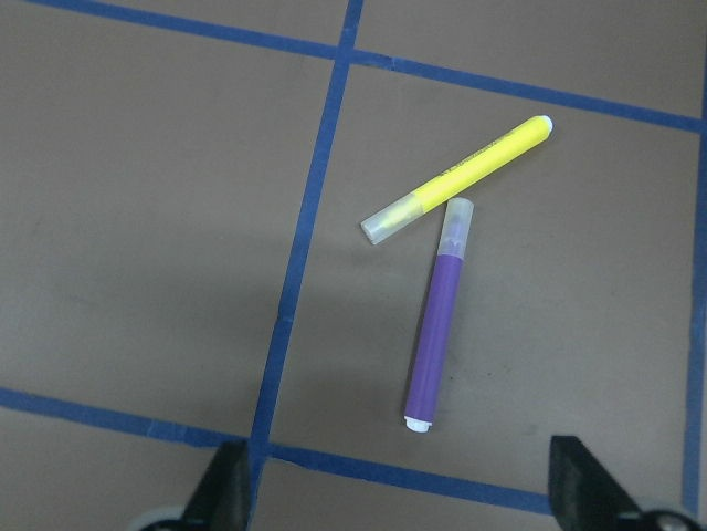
**the depth at the surface at column 113, row 271? Give it in cm.**
28.9 centimetres

**the depth at the surface at column 152, row 461? Give it in cm.**
26.9 centimetres

**the depth at the surface at column 304, row 179? Give it in cm.**
30.5 centimetres

**the depth at the surface at column 620, row 177? Give it in cm.**
31.3 centimetres

**the depth at the surface at column 513, row 385? Give it in cm.**
28.5 centimetres

**the depth at the surface at column 19, row 222? Give it in cm.**
29.3 centimetres

**Estimate the distance from the camera to the surface at column 171, row 177. Give it in cm.**
30.2 centimetres

**How far off is the surface at column 513, row 385 from the surface at column 620, row 177? Give it in cm.**
14.4 centimetres

